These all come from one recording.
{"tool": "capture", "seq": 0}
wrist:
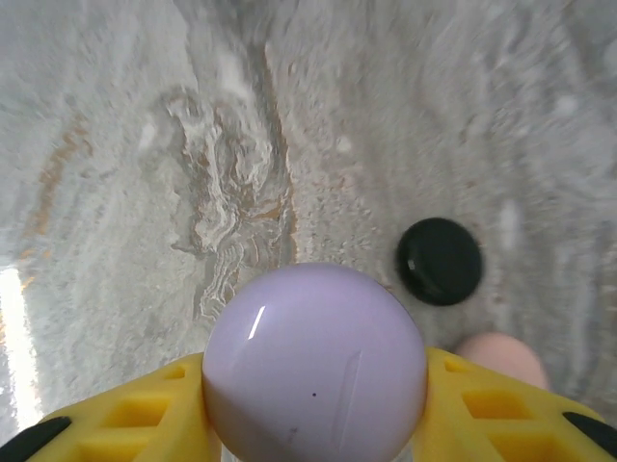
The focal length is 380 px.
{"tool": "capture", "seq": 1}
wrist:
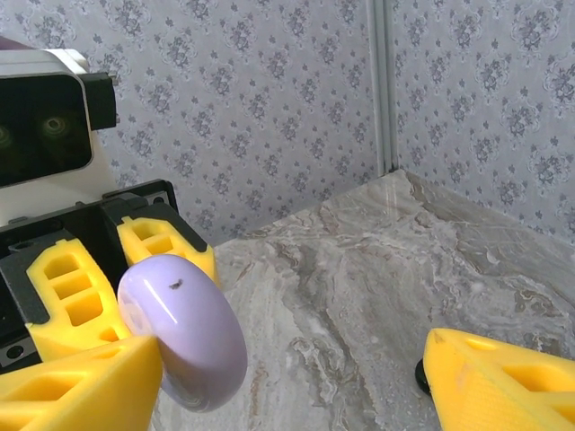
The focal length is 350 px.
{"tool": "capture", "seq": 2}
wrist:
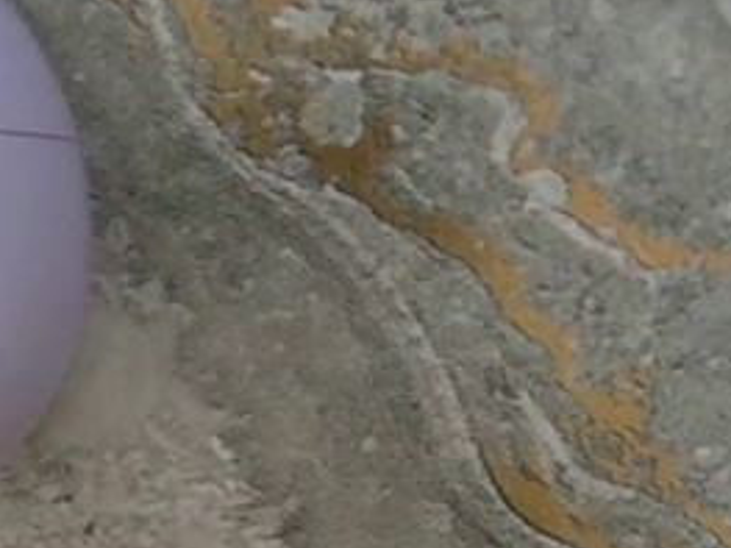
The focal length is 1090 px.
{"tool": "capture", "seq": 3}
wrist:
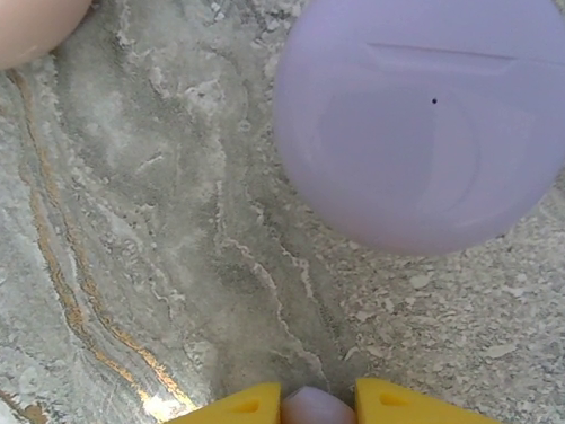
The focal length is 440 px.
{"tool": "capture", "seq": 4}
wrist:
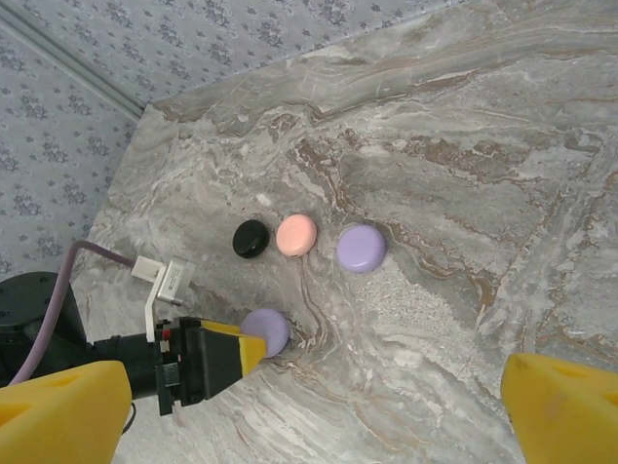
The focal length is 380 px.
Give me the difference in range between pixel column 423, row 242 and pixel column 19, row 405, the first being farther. 28.5cm.
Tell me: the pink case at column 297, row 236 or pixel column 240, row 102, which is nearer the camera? The pink case at column 297, row 236.
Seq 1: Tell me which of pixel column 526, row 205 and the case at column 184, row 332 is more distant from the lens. Pixel column 526, row 205.
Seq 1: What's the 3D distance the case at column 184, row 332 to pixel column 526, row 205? 66.1cm.
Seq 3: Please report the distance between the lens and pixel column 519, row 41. 6.3cm.
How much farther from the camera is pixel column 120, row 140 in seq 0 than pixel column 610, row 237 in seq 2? 12.4cm.
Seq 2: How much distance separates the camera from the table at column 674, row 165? 8.8cm.
